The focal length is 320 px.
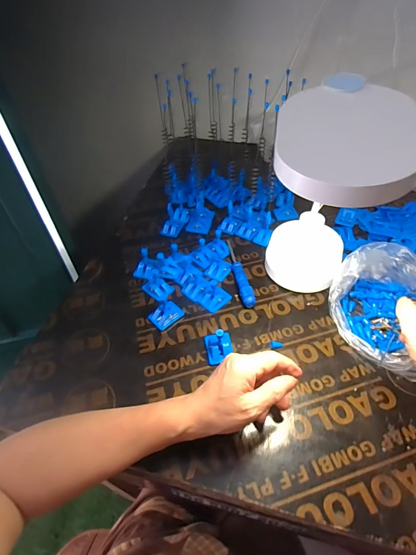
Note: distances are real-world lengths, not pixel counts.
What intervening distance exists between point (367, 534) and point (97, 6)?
1034 millimetres

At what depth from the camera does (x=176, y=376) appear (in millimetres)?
419

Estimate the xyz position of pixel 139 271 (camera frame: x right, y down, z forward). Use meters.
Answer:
(-0.117, -0.010, 0.549)

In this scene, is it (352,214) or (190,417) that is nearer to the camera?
(190,417)

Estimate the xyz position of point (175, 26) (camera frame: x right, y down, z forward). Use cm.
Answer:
(-8.9, -68.0, 87.6)

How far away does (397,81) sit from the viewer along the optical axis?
0.789 metres

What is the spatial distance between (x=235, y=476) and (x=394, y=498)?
0.161 metres

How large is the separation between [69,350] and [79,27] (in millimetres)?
705

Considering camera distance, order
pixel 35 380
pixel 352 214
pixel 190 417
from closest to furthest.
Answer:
pixel 190 417
pixel 35 380
pixel 352 214

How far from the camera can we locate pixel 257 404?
0.318 meters

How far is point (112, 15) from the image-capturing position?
0.762 meters

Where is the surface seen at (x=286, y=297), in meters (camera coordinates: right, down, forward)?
(0.123, 0.031, 0.505)

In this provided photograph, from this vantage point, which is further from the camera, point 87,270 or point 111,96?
point 111,96

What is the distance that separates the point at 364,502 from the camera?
32.4 cm

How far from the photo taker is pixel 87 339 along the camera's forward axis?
1.507ft

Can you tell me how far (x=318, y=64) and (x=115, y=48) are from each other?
0.497m

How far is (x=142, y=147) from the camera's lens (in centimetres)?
100.1

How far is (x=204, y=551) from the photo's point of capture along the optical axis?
385mm

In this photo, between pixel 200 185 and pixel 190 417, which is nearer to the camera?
pixel 190 417

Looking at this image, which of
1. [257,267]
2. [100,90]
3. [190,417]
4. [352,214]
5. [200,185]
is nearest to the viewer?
[190,417]

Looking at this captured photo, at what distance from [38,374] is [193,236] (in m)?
0.335

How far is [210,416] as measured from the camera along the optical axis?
0.319 meters

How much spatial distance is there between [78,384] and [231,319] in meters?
0.226
